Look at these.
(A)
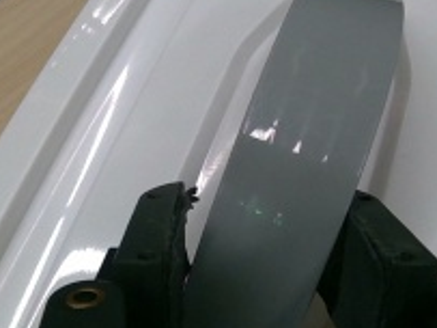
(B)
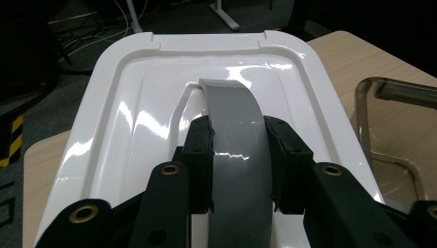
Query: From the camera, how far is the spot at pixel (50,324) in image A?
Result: 0.064 m
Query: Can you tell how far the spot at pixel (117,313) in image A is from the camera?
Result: 0.067 m
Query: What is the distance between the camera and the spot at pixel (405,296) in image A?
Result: 0.075 m
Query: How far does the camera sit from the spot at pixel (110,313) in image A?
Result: 0.067 m
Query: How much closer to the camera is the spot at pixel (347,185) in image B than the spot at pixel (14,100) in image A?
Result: 0.270 m
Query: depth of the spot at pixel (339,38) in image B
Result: 0.598 m
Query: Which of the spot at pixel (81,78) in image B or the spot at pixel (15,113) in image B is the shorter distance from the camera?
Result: The spot at pixel (15,113) in image B
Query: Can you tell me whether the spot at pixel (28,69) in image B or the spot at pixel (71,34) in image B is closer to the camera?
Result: The spot at pixel (28,69) in image B
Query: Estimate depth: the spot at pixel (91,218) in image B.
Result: 0.056 m
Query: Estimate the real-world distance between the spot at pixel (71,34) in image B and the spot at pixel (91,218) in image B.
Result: 2.356 m
